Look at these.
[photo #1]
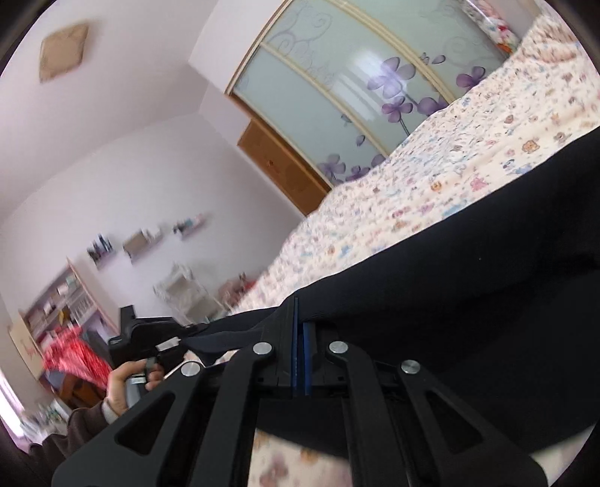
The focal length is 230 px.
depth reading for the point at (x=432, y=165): 0.6 m
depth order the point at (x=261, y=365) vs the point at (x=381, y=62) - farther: the point at (x=381, y=62)
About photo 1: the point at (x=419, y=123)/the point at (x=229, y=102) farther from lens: the point at (x=229, y=102)
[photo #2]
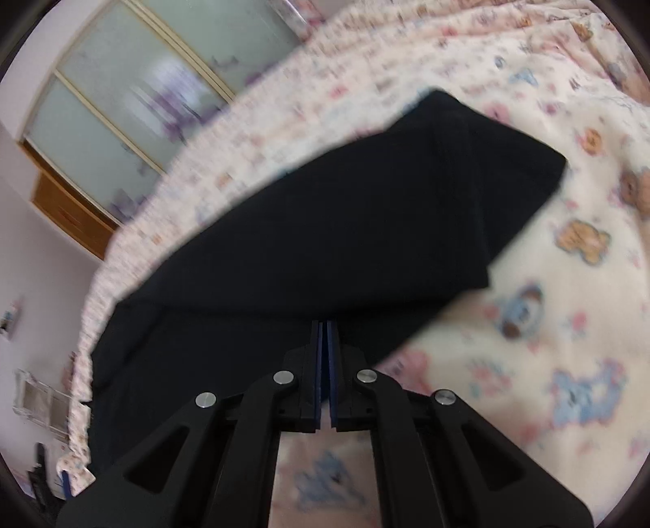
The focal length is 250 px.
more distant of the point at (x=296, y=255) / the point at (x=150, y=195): the point at (x=150, y=195)
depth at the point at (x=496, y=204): 0.1 m
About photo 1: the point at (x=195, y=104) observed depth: 3.2 m
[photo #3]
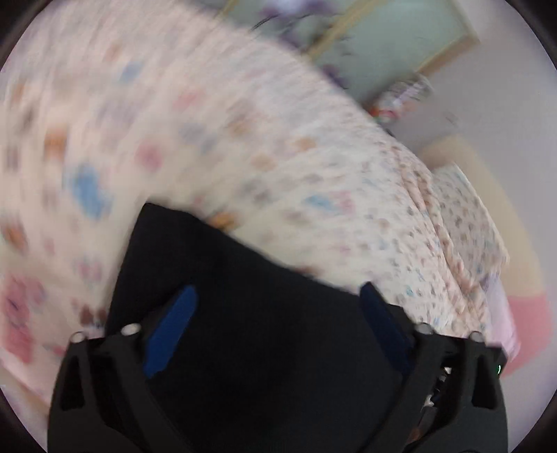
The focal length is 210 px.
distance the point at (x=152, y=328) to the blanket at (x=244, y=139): 0.2 m
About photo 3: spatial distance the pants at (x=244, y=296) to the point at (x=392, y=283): 0.3 m
